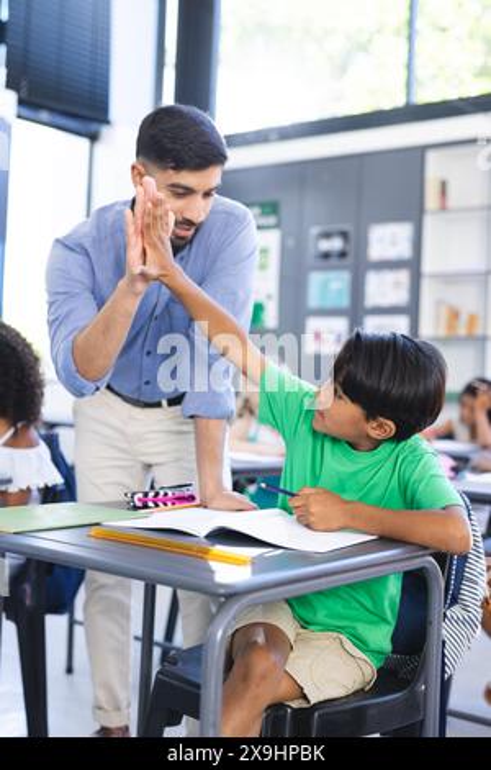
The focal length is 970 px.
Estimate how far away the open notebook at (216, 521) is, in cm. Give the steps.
Edges: (105, 525), (375, 537)
Real size parallel to the image plane ~ 38.3 cm
Size in pixels = sqrt((375 - 105)**2 + (537 - 525)**2) = 270 px
Depth = focal length * real size / size in pixels = 970 * 38.3 / 270 = 137.6 cm
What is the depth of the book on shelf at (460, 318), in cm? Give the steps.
Edges: (435, 319), (480, 319)
Real size parallel to the image plane ~ 30.5 cm
Size in pixels = 480 - 435 = 45 px
Depth = focal length * real size / size in pixels = 970 * 30.5 / 45 = 657.4 cm
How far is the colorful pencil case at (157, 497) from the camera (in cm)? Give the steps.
Edges: (126, 502), (195, 494)
Real size parallel to the image plane ~ 11.6 cm
Size in pixels = sqrt((195 - 126)**2 + (502 - 494)**2) = 69 px
Depth = focal length * real size / size in pixels = 970 * 11.6 / 69 = 163.1 cm
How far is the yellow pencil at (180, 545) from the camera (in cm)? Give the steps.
Edges: (91, 529), (250, 561)
Real size parallel to the image plane ~ 20.7 cm
Size in pixels = sqrt((250 - 91)**2 + (561 - 529)**2) = 162 px
Depth = focal length * real size / size in pixels = 970 * 20.7 / 162 = 123.9 cm
